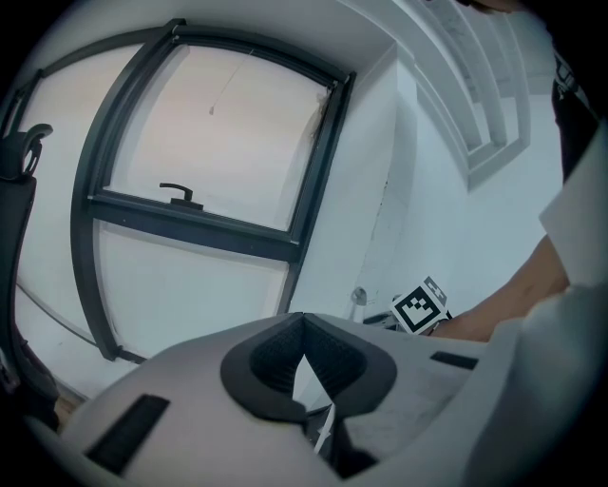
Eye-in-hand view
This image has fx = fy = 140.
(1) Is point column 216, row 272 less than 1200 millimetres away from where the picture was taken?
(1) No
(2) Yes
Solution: 2
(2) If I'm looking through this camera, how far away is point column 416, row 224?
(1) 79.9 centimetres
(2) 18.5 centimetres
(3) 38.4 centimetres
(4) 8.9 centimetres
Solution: 3
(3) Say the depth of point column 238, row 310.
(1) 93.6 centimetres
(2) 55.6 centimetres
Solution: 2
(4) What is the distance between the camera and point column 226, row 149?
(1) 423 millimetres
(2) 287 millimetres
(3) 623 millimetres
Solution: 1
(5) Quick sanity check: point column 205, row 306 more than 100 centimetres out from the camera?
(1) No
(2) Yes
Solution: 1
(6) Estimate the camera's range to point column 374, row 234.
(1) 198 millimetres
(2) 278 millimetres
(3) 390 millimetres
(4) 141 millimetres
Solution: 2
